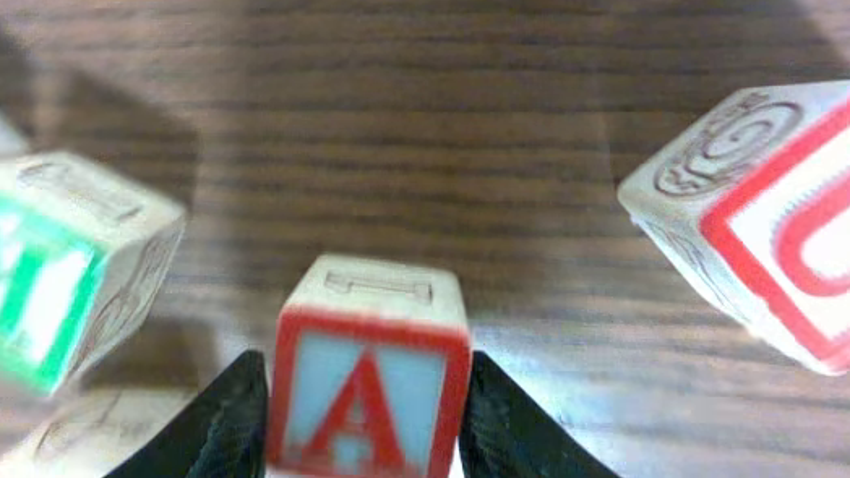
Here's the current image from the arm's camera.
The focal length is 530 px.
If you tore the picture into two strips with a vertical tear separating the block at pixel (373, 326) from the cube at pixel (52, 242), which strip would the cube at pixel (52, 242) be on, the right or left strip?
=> Left.
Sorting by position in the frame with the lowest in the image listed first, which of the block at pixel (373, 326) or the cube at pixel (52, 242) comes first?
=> The block.
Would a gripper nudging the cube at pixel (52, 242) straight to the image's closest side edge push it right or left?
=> Left.
